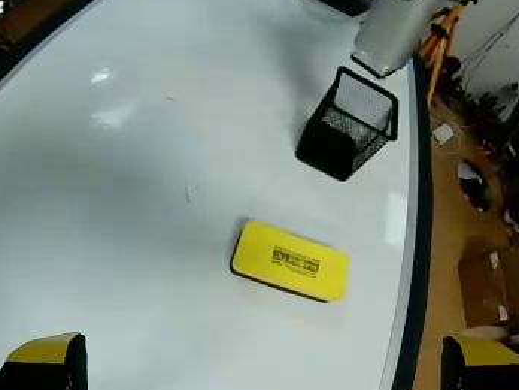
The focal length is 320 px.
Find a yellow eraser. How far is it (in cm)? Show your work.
Position in the image: (291, 263)
Endpoints: (284, 288), (301, 237)
Span in pixels = √((301 − 284)² + (288 − 237)²) = 54 px
True span ≈ 5.0 cm
Distance = focal length × true span / span in pixels = 320 × 5.0 / 54 = 29.6 cm
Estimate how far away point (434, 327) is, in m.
1.236
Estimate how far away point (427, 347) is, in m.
1.185
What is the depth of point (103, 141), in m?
0.303
